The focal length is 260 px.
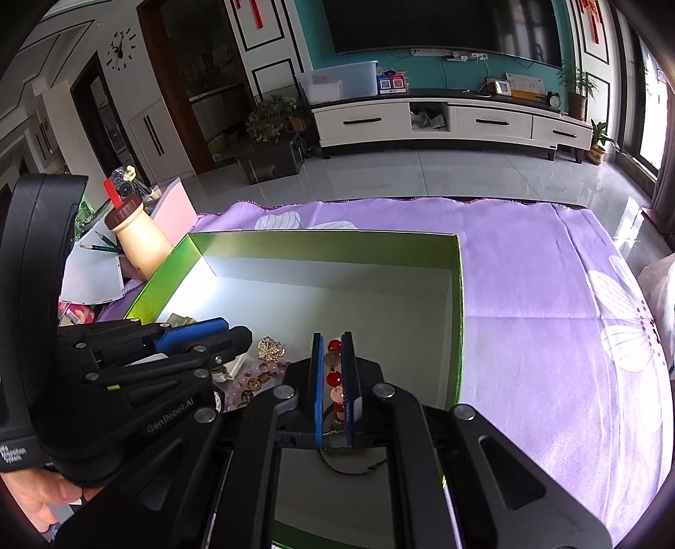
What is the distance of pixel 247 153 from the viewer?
153.0 centimetres

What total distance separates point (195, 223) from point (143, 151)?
9.160ft

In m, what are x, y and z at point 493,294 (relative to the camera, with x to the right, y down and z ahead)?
(0.151, 0.019, 0.213)

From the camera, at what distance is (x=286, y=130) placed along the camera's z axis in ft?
5.30

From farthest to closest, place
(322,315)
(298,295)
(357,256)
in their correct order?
(298,295)
(322,315)
(357,256)

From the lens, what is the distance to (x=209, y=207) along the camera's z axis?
1622 mm

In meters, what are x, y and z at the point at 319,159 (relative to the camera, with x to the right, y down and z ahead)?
(-0.101, -0.805, 1.702)

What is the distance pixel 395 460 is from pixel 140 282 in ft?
1.52

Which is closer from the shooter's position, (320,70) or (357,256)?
(357,256)

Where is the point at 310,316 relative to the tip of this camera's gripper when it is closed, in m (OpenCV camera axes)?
(-0.023, 0.002, 0.111)

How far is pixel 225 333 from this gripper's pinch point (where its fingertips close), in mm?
73

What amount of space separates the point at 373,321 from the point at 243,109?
3.78 metres

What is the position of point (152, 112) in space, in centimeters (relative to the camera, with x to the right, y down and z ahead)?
(-180.5, -160.8, 171.9)

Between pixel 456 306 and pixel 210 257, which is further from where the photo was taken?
pixel 210 257

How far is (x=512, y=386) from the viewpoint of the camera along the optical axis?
0.15 m

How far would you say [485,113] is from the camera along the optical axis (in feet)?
3.83

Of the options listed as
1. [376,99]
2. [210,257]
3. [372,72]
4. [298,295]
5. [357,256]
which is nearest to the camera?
[357,256]

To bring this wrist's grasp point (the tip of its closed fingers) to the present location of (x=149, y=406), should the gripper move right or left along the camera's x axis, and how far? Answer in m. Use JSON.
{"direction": "left", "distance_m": 0.066}

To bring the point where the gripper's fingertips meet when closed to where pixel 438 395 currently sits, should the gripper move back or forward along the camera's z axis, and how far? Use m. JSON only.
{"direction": "forward", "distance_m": 0.034}

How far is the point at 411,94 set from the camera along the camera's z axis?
1.25 metres

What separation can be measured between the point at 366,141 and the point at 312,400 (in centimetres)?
171.4

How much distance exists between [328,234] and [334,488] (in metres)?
0.19

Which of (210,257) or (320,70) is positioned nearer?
(210,257)

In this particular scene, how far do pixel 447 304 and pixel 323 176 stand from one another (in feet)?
4.76

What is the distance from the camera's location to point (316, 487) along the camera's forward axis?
134mm

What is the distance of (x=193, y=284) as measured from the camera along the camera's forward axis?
0.908 ft

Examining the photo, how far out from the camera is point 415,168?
135.5 cm
